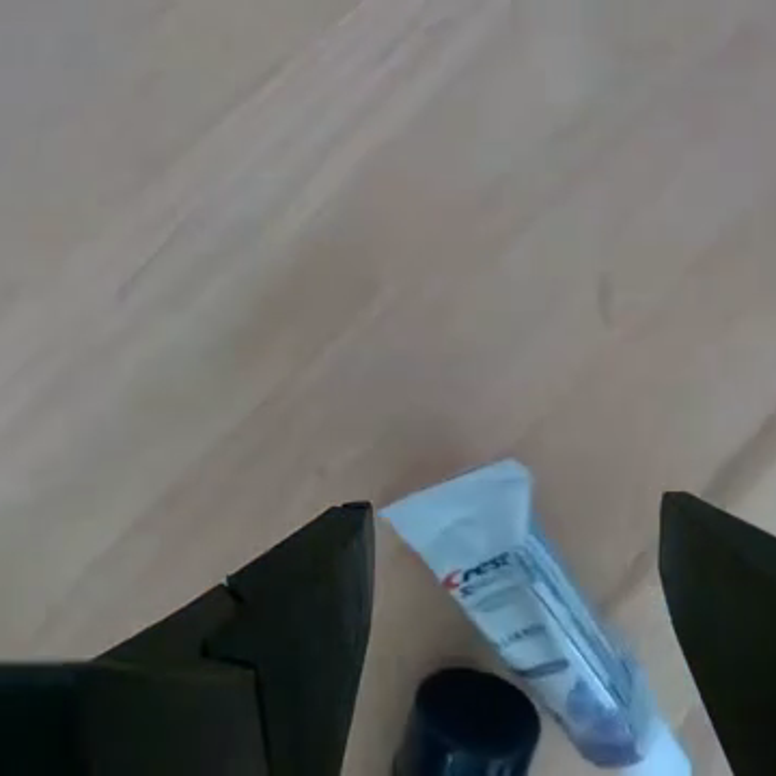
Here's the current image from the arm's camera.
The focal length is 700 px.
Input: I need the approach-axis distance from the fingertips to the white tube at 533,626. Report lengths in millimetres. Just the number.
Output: 28
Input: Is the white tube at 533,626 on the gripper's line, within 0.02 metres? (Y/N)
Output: N
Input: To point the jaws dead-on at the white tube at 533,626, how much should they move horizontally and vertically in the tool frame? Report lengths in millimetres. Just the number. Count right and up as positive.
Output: 8, -43
